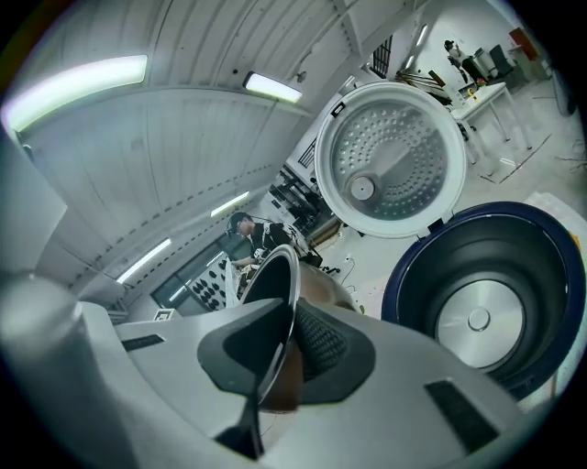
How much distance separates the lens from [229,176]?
111.06 inches

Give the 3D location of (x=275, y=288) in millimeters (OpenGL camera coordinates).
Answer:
(-23, -75, -179)

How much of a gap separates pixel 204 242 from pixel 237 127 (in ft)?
10.500

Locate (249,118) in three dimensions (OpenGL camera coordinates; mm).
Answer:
(-742, 1931, -1902)

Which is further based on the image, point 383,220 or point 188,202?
point 188,202

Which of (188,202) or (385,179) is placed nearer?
(385,179)

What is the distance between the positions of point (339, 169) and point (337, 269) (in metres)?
2.237

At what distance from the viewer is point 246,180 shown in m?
3.448

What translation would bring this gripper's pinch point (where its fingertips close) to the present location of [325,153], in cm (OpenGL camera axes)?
(6.4, 19.2, -11.4)

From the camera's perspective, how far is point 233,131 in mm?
1898

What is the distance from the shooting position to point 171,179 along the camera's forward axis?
159.0 cm

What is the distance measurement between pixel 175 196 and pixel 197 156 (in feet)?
2.571

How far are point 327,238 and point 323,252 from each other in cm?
65.2

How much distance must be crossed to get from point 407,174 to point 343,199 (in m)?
0.125

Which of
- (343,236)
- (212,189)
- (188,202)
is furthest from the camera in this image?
(343,236)

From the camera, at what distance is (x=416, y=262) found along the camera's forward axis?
18.8cm

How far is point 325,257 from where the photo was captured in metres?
3.076

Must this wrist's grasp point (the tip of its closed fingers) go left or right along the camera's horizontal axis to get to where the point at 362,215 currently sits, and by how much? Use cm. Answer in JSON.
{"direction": "right", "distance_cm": 14.3}

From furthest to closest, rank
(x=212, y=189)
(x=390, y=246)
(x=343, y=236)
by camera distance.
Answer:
(x=343, y=236), (x=212, y=189), (x=390, y=246)

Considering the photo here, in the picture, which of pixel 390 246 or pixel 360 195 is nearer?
pixel 360 195

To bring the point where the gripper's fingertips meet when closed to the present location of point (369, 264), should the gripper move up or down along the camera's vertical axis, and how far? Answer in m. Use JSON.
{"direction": "down", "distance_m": 0.384}

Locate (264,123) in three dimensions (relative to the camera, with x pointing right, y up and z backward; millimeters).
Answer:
(-552, 2142, -2276)

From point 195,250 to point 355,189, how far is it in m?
4.468

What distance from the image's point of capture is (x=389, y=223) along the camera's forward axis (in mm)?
236

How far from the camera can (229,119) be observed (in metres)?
1.627

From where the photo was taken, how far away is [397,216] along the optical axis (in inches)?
8.89

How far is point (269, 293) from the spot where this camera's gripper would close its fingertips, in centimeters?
8.7
